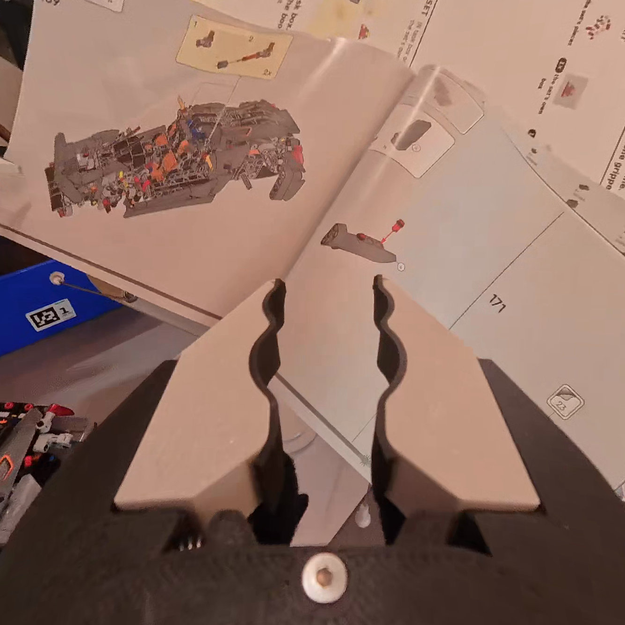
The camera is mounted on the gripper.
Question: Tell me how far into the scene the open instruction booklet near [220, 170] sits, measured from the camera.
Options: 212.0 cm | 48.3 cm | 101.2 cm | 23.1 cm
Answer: 23.1 cm

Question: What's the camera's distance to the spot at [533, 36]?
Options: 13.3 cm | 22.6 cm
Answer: 22.6 cm

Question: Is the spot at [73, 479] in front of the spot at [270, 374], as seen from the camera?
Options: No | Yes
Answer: Yes

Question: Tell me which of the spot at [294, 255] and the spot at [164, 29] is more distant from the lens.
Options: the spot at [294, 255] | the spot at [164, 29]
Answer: the spot at [164, 29]

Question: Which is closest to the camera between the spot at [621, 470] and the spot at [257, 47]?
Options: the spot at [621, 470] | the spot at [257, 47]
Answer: the spot at [621, 470]

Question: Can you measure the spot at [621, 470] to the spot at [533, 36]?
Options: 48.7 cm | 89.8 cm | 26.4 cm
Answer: 26.4 cm

